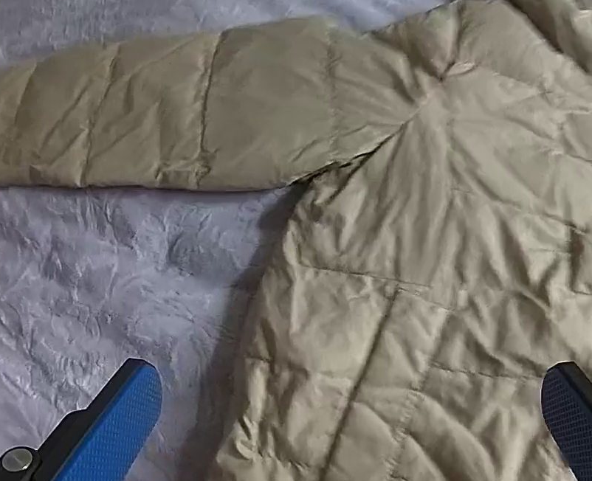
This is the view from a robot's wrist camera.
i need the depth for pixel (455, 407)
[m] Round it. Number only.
0.25
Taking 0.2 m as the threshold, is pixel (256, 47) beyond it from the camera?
yes
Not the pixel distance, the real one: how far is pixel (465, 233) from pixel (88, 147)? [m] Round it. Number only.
0.30
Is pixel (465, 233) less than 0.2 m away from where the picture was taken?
no
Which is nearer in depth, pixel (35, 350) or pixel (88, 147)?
pixel (35, 350)
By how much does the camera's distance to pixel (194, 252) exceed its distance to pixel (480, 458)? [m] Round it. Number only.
0.09
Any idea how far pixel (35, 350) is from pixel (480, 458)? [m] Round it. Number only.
0.31
